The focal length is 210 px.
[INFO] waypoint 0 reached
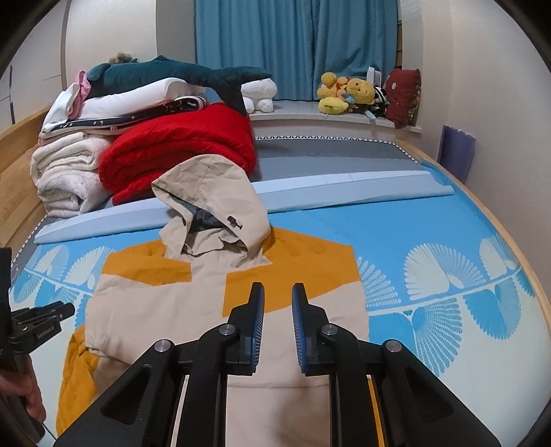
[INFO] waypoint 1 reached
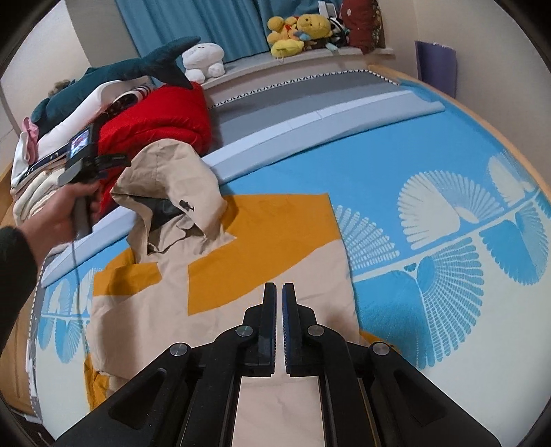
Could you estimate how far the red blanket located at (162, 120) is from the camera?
about 440 mm
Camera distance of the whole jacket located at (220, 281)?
about 306 mm
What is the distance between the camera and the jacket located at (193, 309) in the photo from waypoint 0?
about 335 mm
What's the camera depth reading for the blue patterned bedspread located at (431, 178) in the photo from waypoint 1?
about 332 mm
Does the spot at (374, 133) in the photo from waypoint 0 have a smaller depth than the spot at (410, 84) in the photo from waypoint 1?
no
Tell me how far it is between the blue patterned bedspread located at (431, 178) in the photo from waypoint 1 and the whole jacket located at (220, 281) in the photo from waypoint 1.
about 434 mm
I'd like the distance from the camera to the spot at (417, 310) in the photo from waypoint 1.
about 223 mm
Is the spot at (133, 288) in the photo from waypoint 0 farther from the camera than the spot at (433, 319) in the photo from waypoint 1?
yes
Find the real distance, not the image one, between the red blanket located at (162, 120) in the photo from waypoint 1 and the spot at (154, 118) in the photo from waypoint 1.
about 22 mm
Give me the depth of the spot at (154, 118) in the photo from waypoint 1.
about 429 mm
